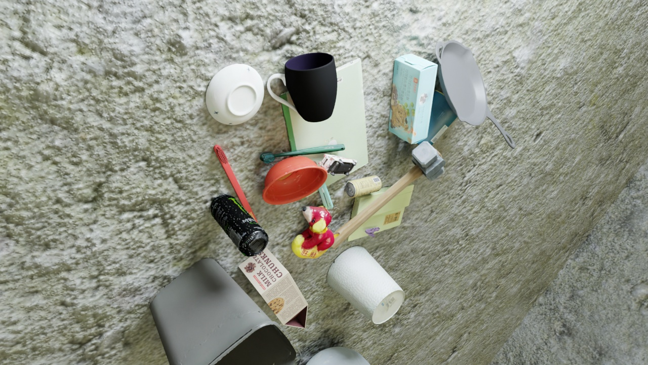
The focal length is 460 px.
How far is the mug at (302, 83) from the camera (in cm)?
79.1
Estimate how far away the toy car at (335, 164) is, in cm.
94.9
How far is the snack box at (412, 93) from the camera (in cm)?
97.4
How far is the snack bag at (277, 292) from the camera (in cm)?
101.7
